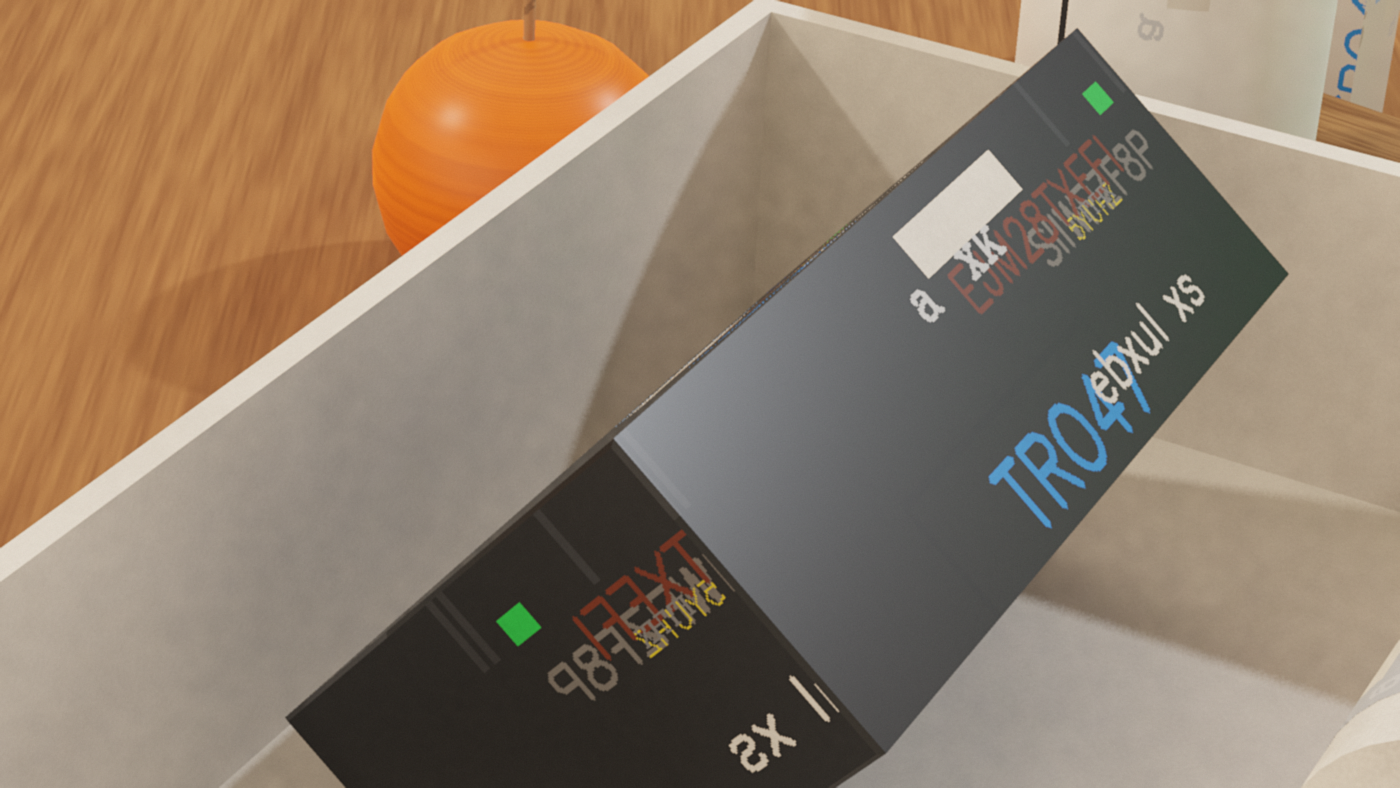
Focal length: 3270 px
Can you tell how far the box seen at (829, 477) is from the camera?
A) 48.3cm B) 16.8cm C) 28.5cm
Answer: A
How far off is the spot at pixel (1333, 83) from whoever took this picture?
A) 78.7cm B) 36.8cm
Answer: A
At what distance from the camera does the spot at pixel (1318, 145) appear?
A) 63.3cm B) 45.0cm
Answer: A
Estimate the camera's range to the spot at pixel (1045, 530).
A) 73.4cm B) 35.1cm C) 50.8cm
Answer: C
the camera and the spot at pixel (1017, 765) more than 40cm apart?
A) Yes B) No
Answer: A
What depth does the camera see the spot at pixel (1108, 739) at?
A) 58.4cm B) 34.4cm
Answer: A
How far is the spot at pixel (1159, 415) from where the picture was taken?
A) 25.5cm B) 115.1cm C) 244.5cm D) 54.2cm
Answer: D
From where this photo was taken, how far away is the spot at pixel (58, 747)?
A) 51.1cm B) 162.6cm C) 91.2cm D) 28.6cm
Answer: A
